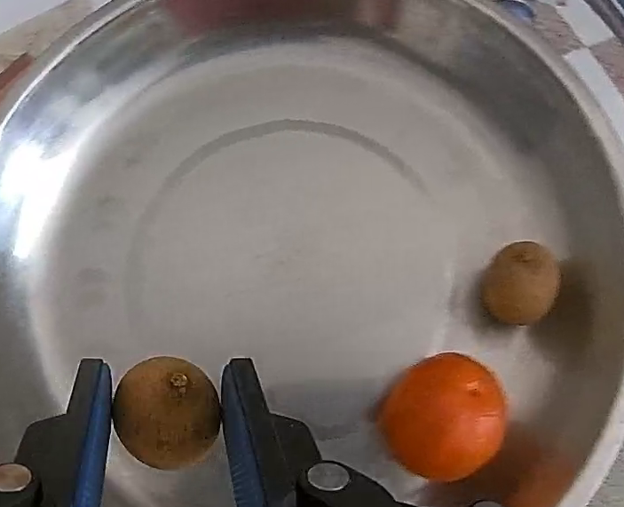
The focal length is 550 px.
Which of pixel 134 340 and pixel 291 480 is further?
pixel 134 340

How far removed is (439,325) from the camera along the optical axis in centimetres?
17.7

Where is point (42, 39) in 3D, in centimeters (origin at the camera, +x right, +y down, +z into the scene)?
(-12.3, -10.3, 22.0)

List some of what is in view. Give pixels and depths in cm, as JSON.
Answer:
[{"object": "brown round fruit", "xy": [166, 412], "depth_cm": 11.3}, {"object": "small brown fruit", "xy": [519, 283], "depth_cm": 15.9}, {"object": "steel bowl", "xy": [74, 123], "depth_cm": 19.0}]

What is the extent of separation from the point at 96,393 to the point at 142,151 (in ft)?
0.40

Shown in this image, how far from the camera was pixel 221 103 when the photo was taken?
203 mm

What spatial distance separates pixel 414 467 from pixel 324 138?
0.12 metres

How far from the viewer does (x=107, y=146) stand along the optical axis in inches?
7.76

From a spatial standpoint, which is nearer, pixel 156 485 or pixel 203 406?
pixel 203 406

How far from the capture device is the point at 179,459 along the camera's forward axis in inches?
4.54

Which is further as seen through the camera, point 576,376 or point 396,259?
point 396,259

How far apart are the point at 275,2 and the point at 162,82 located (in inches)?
2.18

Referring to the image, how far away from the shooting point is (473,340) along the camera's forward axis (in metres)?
0.17

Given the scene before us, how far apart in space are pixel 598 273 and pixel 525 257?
0.094 feet

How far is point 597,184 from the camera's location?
0.16 m

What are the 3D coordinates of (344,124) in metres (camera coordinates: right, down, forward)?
(0.013, -0.047, 0.200)

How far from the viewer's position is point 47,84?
0.582 ft

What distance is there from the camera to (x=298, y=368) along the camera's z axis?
0.17m
